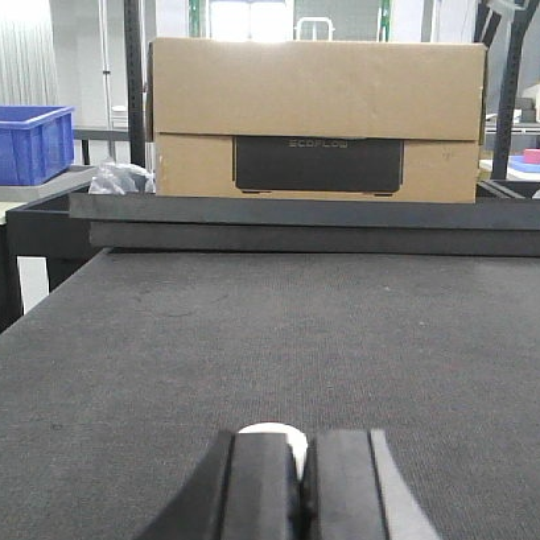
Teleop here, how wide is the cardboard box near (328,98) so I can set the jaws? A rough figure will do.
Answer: about 8 inches
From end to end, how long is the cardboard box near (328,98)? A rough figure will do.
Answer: about 18 inches
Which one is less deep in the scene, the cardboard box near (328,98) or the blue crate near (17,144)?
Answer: the cardboard box
